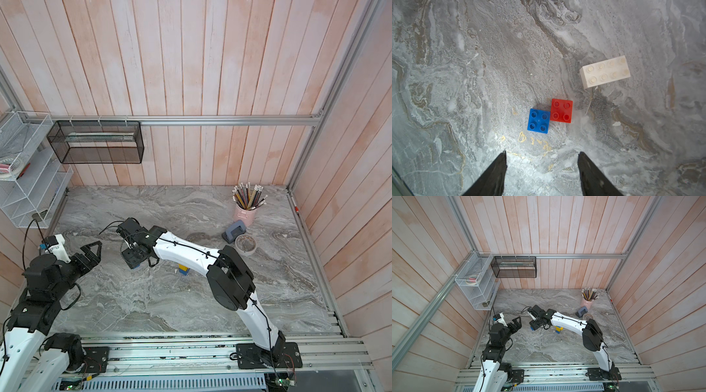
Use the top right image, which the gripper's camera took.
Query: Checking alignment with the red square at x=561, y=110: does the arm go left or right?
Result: Right
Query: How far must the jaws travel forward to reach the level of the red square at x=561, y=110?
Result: 7.7 cm
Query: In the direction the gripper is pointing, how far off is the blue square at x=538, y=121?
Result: 7.1 cm
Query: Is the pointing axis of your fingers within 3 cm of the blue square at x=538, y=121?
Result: Yep
